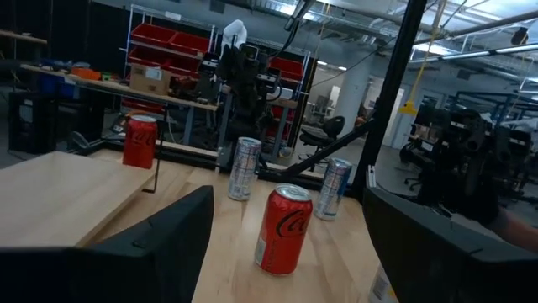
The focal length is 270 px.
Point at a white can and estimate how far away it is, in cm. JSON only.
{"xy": [378, 289], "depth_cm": 37.1}
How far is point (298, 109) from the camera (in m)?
3.666
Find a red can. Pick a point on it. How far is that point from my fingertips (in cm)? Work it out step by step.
Where the fingertips would meet: pixel (296, 201), depth ≈ 11.0 cm
Red can: pixel (288, 209), depth ≈ 36.3 cm
Ahead = object depth - fingertip depth = 36.3 - 11.0 = 25.3 cm
Right of the fingertips ≈ 1.4 cm
Down from the fingertips ≈ 5.4 cm
Total distance = sqrt(ahead^2 + right^2 + down^2) = sqrt(25.3^2 + 1.4^2 + 5.4^2) = 25.9 cm
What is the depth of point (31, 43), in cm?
341.5
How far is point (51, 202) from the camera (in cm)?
35.9
